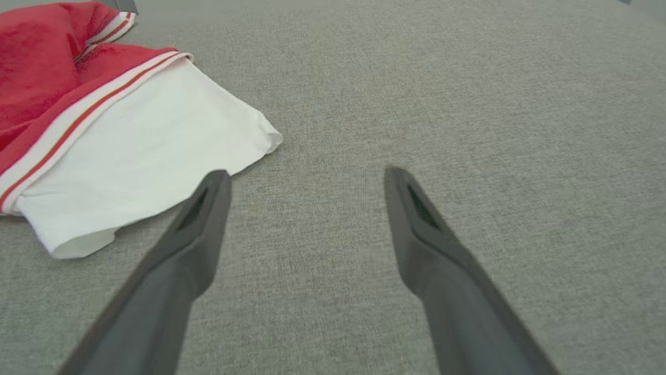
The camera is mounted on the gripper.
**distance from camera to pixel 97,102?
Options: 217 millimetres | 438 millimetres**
217 millimetres

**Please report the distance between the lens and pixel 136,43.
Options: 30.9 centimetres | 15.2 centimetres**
30.9 centimetres

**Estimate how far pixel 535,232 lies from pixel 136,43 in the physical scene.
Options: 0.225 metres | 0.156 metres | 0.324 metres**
0.324 metres

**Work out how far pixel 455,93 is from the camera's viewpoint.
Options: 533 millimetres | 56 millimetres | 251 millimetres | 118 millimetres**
251 millimetres

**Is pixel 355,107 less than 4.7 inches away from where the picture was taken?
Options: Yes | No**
No

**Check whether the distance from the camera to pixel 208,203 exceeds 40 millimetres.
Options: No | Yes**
Yes

